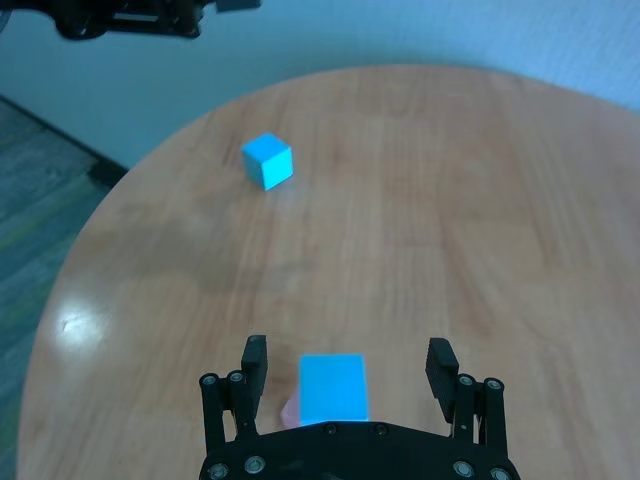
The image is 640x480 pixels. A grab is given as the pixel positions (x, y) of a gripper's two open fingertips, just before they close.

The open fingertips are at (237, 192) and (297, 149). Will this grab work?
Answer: Yes

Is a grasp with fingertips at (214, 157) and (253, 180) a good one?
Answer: No

